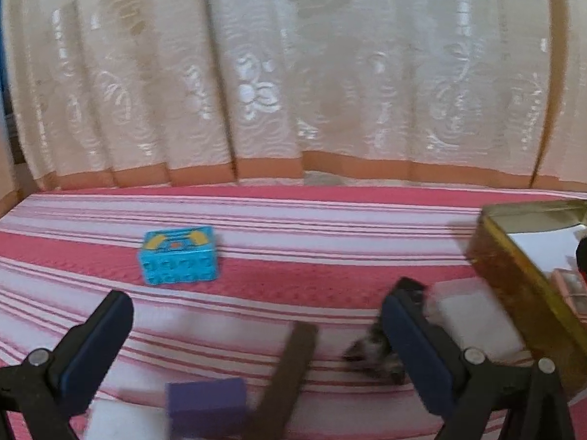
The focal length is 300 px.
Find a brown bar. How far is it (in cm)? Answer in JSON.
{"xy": [265, 426], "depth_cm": 11.5}
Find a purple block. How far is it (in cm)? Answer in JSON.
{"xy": [200, 408], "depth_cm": 11.3}
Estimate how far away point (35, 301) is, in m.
0.22
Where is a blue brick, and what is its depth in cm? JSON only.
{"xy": [173, 256], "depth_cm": 23.4}
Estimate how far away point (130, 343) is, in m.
0.19
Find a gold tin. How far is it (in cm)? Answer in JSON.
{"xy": [491, 253], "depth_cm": 20.6}
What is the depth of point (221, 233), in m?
0.31
